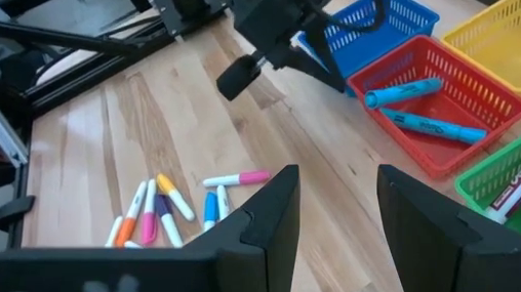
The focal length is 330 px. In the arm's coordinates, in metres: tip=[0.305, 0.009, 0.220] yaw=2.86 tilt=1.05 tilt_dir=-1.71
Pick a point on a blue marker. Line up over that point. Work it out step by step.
Blue marker: at (395, 94)
Where the gripper would land: below the picture
Gap right in the picture ≈ 0.044 m
Gap up in the picture ≈ 0.197 m
Picture right, in the arm's axes = (cos(yaw), sin(yaw)) = (cos(2.86), sin(2.86)) = (-0.961, 0.278)
Picture up, in the arm's axes = (-sin(yaw), cos(yaw)) = (-0.278, -0.961)
Move = gap right × picture right + gap up × picture up = 0.044 × (-0.961, 0.278) + 0.197 × (-0.278, -0.961) = (-0.097, -0.177) m
Target = tip + move = (0.305, 0.009) + (-0.097, -0.177) = (0.208, -0.168) m
Length of the move = √((-0.097)² + (-0.177)²) = 0.202 m
Lined up before the move (within 0.02 m)? 0.202 ≥ 0.02, so no
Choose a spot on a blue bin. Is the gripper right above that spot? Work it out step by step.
Blue bin: at (359, 48)
Where the gripper would land: below the picture
Gap right in the picture ≈ 0.012 m
Gap up in the picture ≈ 0.329 m
Picture right, in the arm's axes = (cos(yaw), sin(yaw)) = (cos(2.86), sin(2.86)) = (-0.961, 0.278)
Picture up, in the arm's axes = (-sin(yaw), cos(yaw)) = (-0.278, -0.961)
Move = gap right × picture right + gap up × picture up = 0.012 × (-0.961, 0.278) + 0.329 × (-0.278, -0.961) = (-0.103, -0.313) m
Target = tip + move = (0.305, 0.009) + (-0.103, -0.313) = (0.202, -0.304) m
Length of the move = √((-0.103)² + (-0.313)²) = 0.330 m
Lined up (within 0.02 m)? 0.330 ≥ 0.02, so no
